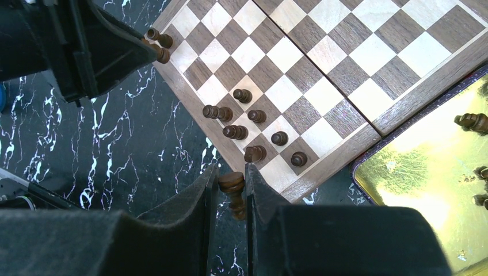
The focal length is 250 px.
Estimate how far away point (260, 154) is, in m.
0.261
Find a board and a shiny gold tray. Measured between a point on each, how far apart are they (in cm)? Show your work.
Board: pixel (232, 51), depth: about 28.7 cm
Shiny gold tray: pixel (414, 173), depth: about 24.6 cm
Difference across the image: about 22.8 cm
Depth difference = 28.7 - 24.6 = 4.1 cm
Distance = sqrt(difference across the image^2 + depth difference^2) = sqrt(22.8^2 + 4.1^2) = 23.2 cm
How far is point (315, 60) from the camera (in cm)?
25.6
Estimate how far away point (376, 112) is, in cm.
23.7
